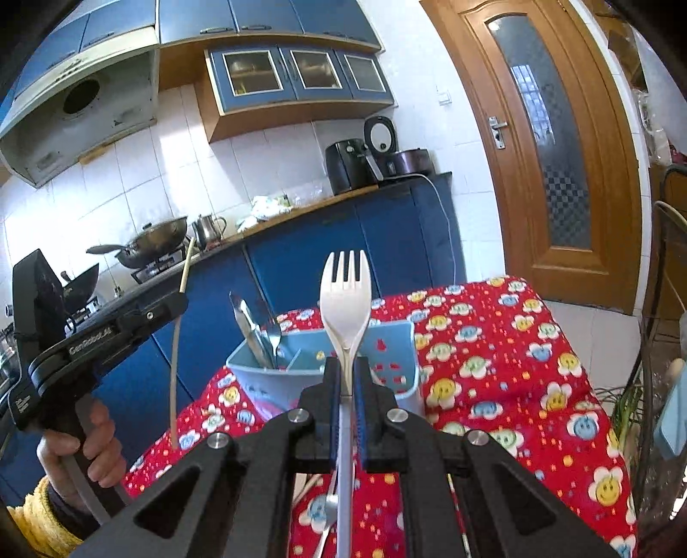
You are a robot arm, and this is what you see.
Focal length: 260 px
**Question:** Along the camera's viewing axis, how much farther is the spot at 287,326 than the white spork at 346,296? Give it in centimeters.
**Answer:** Close to 42.7 centimeters.

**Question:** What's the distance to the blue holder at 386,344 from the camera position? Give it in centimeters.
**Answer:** Depth: 25.2 centimeters.

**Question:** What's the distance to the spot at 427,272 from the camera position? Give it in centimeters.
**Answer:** 134.6 centimeters.

